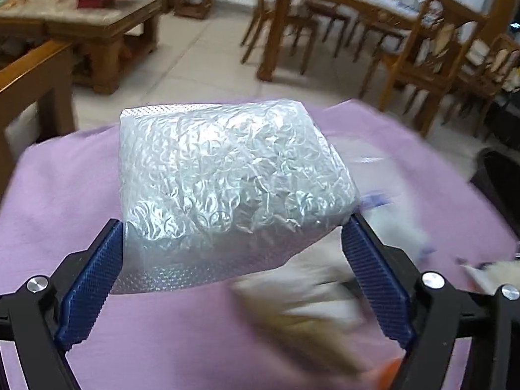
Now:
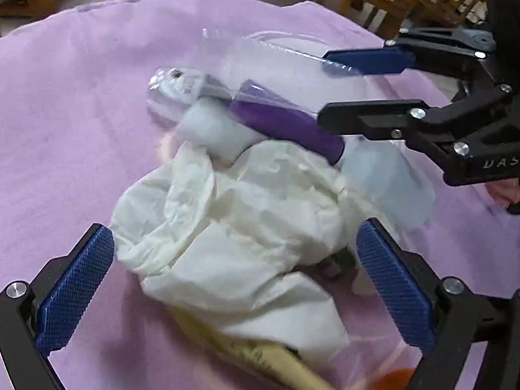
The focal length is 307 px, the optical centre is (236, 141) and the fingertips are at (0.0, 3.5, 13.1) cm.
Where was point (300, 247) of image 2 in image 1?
[336, 268]
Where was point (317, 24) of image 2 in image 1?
[357, 122]
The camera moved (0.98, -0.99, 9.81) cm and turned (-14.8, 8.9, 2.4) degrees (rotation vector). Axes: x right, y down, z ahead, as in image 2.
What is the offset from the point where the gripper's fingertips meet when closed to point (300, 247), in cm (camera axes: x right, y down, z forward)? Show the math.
Same point in image 1: (336, 268)
Lens distortion: too large to triangulate
Depth by eye ~ 11.2 cm
Right of the camera ~ 2.5 cm
Down from the camera ~ 4.1 cm
From the fingertips = (right, down, depth) - fingertips = (2.5, 4.1, 11.2) - (0.0, 3.5, 13.1) = (2.5, 0.6, -1.9) cm
Is that point where the fingertips would close? maybe
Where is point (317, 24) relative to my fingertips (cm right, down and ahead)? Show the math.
Same point in image 1: (357, 122)
Lens distortion: too large to triangulate
Depth by eye ~ 29.3 cm
Right of the camera ~ 8.3 cm
Down from the camera ~ -12.0 cm
From the fingertips = (right, down, depth) - fingertips = (8.3, -12.0, 29.3) - (0.0, 3.5, 13.1) = (8.3, -15.5, 16.2) cm
Is that point where the fingertips would close? no
